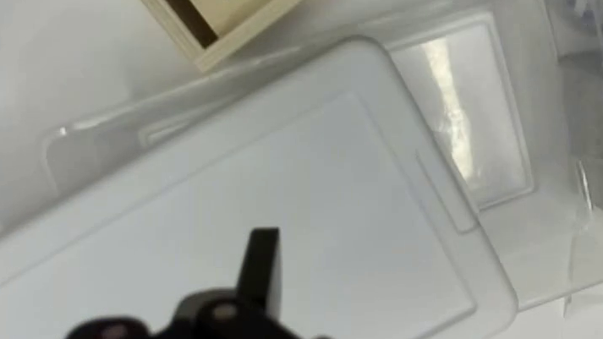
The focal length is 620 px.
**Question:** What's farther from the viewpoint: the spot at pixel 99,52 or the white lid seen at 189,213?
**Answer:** spot at pixel 99,52

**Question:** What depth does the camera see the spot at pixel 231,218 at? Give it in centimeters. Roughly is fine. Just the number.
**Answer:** 35

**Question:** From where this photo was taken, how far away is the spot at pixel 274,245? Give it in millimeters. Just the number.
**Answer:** 146

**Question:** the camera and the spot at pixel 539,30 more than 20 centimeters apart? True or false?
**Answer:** true

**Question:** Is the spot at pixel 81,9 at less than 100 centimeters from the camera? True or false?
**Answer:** true

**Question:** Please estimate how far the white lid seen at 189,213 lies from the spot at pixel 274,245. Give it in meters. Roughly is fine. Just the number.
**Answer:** 0.21

